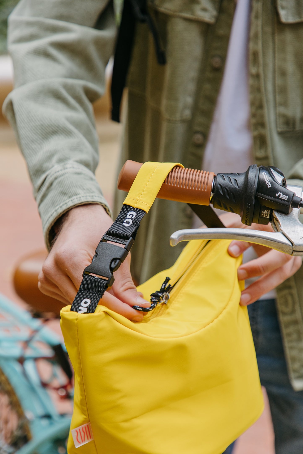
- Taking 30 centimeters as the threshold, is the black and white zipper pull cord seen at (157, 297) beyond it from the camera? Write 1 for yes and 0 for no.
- 1
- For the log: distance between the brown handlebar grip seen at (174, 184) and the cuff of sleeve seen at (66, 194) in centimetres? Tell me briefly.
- Close to 15.2 centimeters.
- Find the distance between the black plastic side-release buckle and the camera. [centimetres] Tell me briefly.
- Roughly 56.7 centimeters from the viewpoint.
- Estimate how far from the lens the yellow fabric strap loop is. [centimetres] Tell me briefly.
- Roughly 59.6 centimeters.
